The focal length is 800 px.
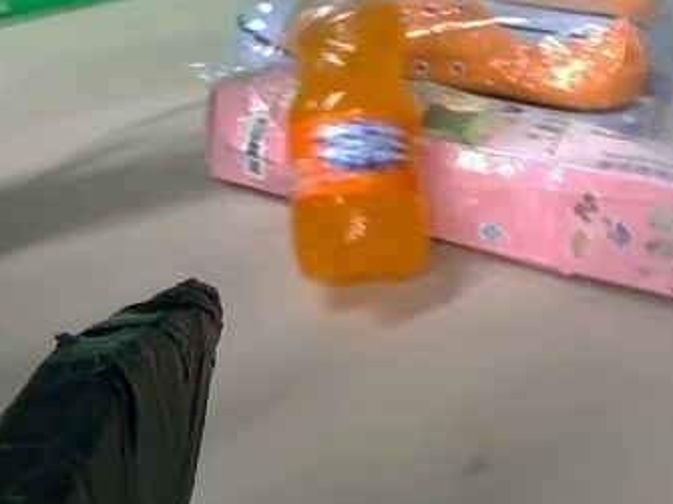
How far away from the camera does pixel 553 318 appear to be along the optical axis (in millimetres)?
333

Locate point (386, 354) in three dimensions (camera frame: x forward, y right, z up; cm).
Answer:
(32.4, 2.1, -4.2)

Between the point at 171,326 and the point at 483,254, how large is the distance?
29.7cm

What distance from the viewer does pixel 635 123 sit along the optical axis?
0.424 meters

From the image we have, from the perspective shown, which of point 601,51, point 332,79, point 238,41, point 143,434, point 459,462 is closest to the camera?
point 143,434

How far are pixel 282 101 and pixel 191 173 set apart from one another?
0.246 feet

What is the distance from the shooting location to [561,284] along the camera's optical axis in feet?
1.152

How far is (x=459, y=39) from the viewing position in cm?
44.8

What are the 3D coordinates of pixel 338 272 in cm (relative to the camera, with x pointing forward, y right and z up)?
(34.2, 0.2, -0.9)

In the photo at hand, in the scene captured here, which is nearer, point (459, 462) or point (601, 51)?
point (459, 462)

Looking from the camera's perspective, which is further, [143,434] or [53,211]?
[53,211]

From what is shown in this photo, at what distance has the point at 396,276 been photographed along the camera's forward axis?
1.175ft

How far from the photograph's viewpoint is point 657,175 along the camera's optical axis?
32.1cm

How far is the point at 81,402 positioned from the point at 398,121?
0.922 feet

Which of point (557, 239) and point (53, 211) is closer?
point (557, 239)

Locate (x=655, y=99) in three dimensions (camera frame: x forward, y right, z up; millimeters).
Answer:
(427, 178, 85)

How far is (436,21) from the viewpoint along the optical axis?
45.5 cm

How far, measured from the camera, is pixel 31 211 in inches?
16.86

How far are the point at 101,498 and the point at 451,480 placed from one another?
21.8cm

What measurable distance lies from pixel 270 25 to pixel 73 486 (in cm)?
47.2

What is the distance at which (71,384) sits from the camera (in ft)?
0.237

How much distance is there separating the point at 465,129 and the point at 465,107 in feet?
0.053

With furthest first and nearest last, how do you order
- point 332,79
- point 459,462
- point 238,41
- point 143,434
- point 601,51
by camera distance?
point 238,41, point 601,51, point 332,79, point 459,462, point 143,434
